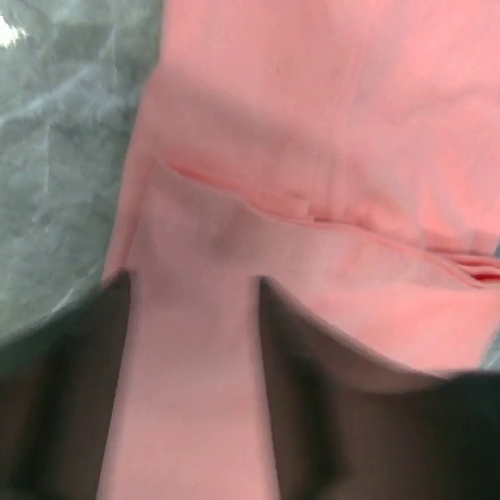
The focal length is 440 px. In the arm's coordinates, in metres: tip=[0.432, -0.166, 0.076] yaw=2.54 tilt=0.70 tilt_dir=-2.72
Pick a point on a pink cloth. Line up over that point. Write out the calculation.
Pink cloth: pixel (344, 115)
Spot straight below the gripper: (153, 242)
Error right in the picture ~ 0.097 m
Error up in the picture ~ 0.052 m
Picture right, in the arm's axes = (cos(yaw), sin(yaw)) = (cos(2.54), sin(2.54)) = (-0.824, 0.566)
Picture up, in the arm's axes = (-sin(yaw), cos(yaw)) = (-0.566, -0.824)
Move = error right * picture right + error up * picture up = 0.097 * (-0.824, 0.566) + 0.052 * (-0.566, -0.824) = (-0.109, 0.012) m
Target = tip + move = (0.432, -0.166) + (-0.109, 0.012) = (0.323, -0.154) m
Length of the move = sqrt((-0.109)**2 + 0.012**2) = 0.110 m
Lined up already (within 0.02 m)? 0.110 >= 0.02, so no
